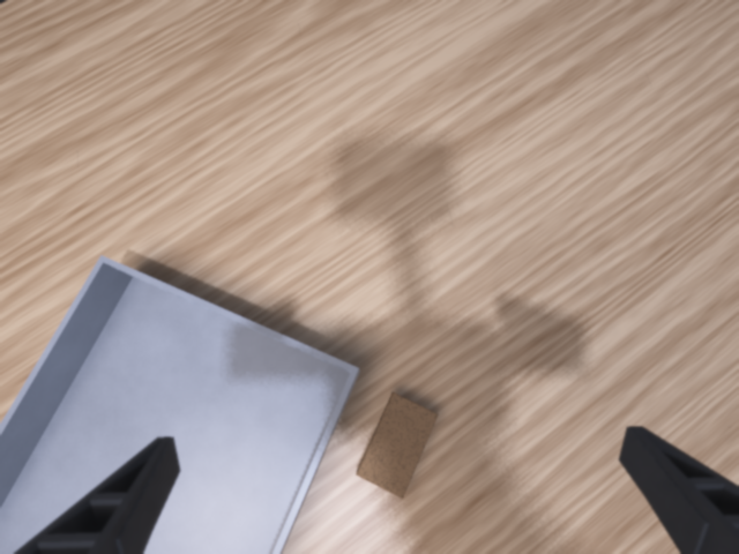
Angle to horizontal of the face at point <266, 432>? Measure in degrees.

0

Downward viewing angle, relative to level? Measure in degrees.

76

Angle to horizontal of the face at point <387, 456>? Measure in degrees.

0

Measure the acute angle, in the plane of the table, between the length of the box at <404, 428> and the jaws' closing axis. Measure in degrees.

63

